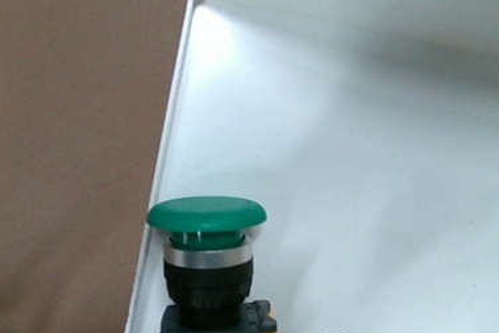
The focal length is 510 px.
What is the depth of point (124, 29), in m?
0.27
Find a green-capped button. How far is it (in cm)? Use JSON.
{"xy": [207, 223], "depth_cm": 16.9}
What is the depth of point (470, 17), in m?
0.16
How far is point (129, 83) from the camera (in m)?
0.27
